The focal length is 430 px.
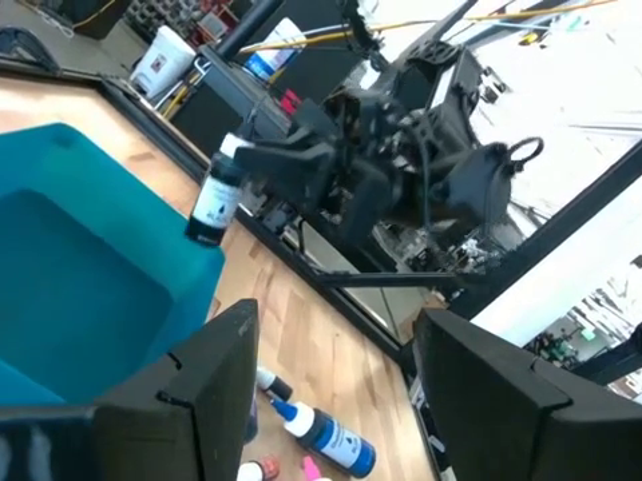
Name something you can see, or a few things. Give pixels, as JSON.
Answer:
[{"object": "bin", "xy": [16, 279]}]

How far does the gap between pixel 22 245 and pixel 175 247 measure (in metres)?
0.125

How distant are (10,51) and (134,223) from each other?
1.042ft

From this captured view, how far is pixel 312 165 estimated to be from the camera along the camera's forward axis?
345 mm

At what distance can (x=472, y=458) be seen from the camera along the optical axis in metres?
0.078

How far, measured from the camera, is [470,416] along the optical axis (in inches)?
3.12

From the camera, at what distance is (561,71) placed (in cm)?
293.7

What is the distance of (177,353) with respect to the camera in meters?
0.072

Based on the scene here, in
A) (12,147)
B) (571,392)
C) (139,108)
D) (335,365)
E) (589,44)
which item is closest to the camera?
(571,392)

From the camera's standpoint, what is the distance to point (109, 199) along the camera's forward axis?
0.374 m

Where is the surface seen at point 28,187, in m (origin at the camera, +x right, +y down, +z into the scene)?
(-0.242, -0.044, 0.344)

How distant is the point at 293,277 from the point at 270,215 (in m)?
0.127

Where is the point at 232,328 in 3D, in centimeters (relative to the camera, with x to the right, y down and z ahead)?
(-1.8, 1.7, 8.5)

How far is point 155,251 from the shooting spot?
0.388m

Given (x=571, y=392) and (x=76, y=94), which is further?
(x=76, y=94)

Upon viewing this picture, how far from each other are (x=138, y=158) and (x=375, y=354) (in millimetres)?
438

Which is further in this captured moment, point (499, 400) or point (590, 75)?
point (590, 75)

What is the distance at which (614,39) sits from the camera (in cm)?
283.9
